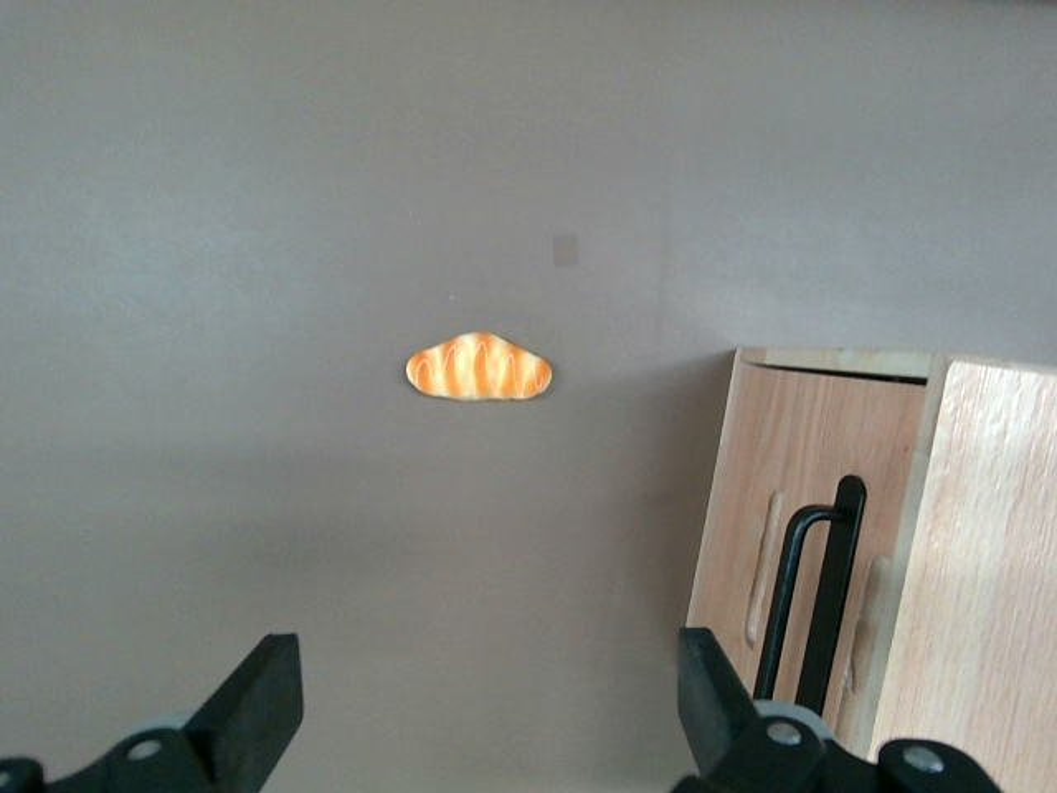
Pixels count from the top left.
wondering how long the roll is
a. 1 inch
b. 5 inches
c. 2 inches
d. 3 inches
b. 5 inches
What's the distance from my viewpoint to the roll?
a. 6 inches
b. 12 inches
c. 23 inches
c. 23 inches
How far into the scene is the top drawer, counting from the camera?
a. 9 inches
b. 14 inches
b. 14 inches
